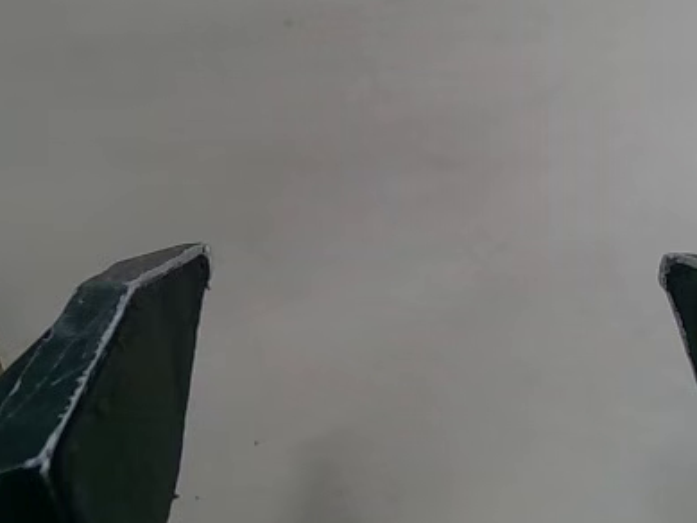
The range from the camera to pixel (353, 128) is 0.21 m.
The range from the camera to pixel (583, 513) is 0.15 m.
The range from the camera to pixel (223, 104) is 0.21 m.
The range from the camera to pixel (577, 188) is 0.20 m.
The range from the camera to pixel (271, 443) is 0.16 m.
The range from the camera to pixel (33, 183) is 0.19 m.
